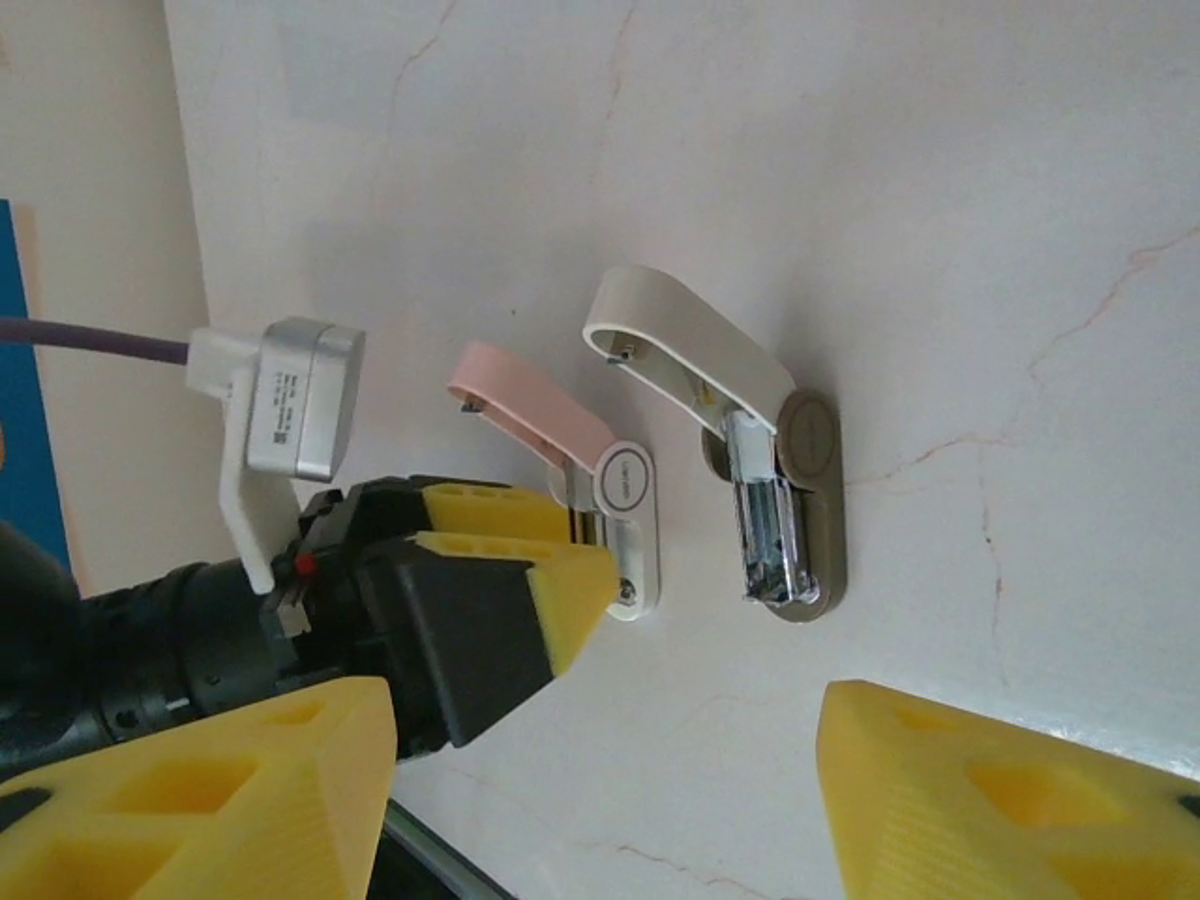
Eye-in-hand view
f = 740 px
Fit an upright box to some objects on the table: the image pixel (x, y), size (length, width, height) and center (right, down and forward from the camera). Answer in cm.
pink and white stapler: [777, 441], [9.2, 2.7, 6.9], [3.1, 0.3, 18.4] cm

